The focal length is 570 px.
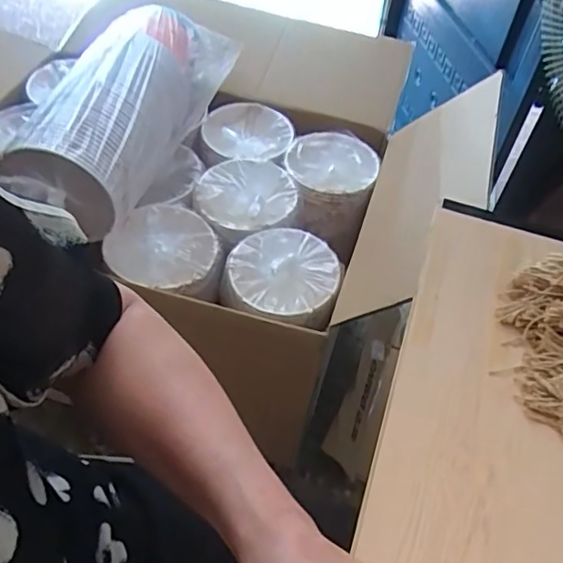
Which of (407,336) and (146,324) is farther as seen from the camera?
(407,336)

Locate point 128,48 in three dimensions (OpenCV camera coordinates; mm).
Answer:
(-233, -355, 899)

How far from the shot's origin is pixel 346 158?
102.9cm

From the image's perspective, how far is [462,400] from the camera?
0.521m

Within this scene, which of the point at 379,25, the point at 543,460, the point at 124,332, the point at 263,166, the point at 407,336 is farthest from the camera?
the point at 379,25

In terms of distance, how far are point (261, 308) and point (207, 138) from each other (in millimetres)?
385

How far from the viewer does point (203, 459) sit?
307mm

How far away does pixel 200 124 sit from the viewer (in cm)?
106.0

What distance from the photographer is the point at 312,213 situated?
100.2 cm

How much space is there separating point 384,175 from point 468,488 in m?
0.715

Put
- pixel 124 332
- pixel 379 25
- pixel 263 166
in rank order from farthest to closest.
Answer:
pixel 379 25 > pixel 263 166 > pixel 124 332

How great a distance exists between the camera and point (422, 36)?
5.132 ft

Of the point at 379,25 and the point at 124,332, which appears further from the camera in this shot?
the point at 379,25

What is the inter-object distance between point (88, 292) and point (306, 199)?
65.6 cm

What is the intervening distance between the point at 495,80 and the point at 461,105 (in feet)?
0.210

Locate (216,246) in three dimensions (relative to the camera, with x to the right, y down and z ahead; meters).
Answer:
(-0.099, -0.054, 0.881)

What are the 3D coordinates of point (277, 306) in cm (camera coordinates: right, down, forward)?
(-0.5, 3.5, 80.9)

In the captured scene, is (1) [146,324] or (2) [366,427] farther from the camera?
(2) [366,427]

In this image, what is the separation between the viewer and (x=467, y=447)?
0.490m

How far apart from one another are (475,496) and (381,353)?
0.838 metres

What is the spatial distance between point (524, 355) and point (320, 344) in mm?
288

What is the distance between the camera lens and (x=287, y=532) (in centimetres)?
26.6

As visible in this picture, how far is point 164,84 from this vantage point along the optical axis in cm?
90.1
